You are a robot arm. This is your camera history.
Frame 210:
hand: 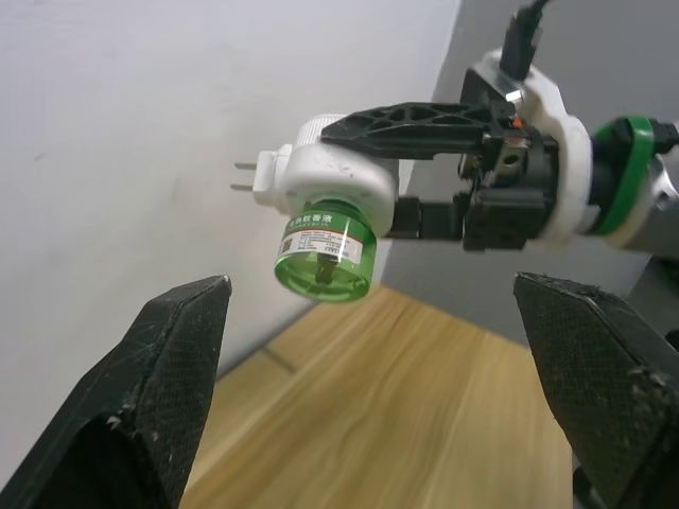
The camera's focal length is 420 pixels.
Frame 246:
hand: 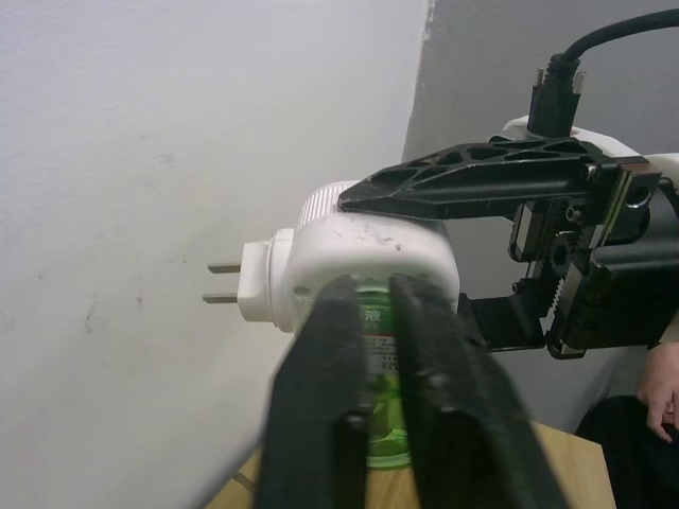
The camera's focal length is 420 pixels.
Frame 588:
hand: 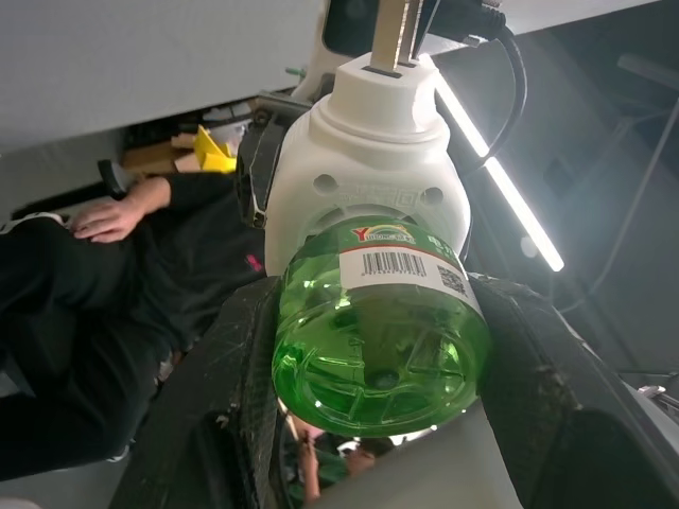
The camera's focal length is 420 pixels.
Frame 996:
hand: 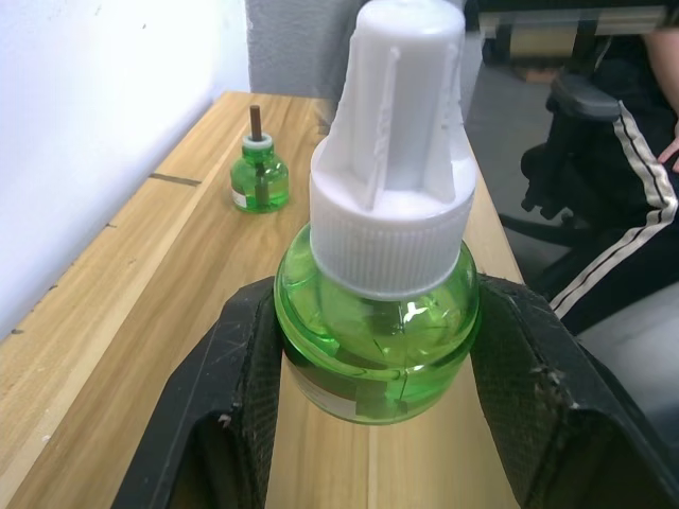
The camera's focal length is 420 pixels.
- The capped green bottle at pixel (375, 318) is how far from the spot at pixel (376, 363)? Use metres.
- 0.009 m
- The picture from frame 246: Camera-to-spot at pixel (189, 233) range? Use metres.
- 0.257 m
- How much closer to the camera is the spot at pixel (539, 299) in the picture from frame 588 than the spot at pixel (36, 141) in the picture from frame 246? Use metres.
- 0.092 m
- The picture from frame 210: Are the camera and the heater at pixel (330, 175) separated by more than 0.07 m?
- Yes
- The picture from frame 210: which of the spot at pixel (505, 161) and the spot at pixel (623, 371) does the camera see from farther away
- The spot at pixel (505, 161)
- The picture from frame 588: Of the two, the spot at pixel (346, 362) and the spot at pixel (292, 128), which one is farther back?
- The spot at pixel (292, 128)
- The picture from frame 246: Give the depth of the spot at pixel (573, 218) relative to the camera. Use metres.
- 0.122 m
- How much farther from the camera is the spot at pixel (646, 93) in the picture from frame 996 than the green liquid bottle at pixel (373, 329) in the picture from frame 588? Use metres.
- 0.756 m
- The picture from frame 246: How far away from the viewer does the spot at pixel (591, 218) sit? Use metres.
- 0.119 m
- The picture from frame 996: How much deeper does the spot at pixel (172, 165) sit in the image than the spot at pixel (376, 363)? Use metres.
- 0.296 m
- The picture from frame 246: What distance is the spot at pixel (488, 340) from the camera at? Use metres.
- 0.153 m
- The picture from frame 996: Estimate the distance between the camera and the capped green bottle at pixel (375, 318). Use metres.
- 0.071 m
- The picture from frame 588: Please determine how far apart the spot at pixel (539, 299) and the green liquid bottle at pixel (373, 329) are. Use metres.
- 0.031 m
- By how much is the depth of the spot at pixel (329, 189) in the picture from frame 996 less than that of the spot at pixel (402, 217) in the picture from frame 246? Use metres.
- 0.051 m
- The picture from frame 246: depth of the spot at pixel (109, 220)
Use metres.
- 0.206 m
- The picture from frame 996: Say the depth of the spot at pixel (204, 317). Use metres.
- 0.234 m
